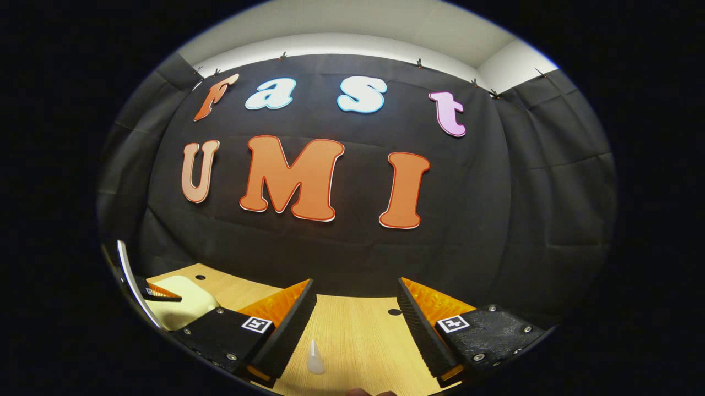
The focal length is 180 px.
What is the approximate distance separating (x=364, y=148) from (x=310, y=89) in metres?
0.403

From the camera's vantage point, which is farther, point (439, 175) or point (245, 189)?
point (439, 175)

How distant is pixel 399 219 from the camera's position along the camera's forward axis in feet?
2.032

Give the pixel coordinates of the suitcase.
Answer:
(181,304)

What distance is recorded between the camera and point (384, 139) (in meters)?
0.613

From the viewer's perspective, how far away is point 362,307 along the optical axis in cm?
59.0

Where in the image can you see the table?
(358, 341)

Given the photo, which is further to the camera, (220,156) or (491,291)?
(491,291)

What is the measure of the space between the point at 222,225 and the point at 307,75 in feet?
2.782

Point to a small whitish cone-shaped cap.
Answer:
(315, 357)

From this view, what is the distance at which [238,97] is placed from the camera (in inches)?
22.26

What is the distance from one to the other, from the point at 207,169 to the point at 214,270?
1.906 feet

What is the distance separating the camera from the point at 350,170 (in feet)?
1.965

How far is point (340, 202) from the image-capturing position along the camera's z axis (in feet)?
1.956

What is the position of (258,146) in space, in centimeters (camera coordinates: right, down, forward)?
(-37.1, -24.8, 57.4)

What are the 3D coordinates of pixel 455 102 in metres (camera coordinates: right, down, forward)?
(0.503, -0.576, 0.642)

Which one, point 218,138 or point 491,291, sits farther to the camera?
point 491,291

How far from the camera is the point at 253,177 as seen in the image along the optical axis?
0.572 m

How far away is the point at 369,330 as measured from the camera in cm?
44.0

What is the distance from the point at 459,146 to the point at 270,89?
912 millimetres
